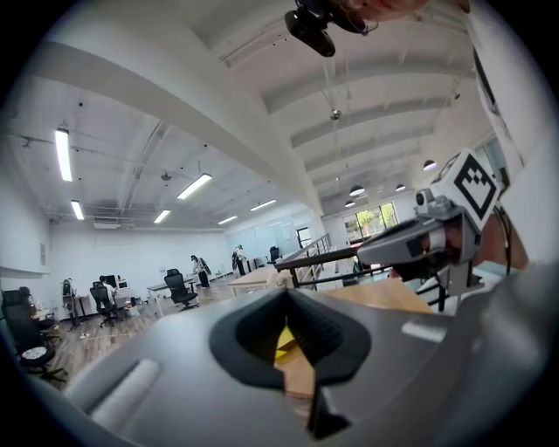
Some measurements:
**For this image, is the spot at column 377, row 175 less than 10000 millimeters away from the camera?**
Yes

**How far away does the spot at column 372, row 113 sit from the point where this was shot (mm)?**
Approx. 2378 millimeters

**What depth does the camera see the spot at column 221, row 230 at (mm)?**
Approx. 6374 millimeters

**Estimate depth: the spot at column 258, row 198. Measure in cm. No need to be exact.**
Approx. 601 centimeters

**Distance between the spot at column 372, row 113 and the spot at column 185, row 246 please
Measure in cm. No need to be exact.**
Approx. 787 centimeters

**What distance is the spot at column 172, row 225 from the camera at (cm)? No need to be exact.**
Approx. 443 centimeters

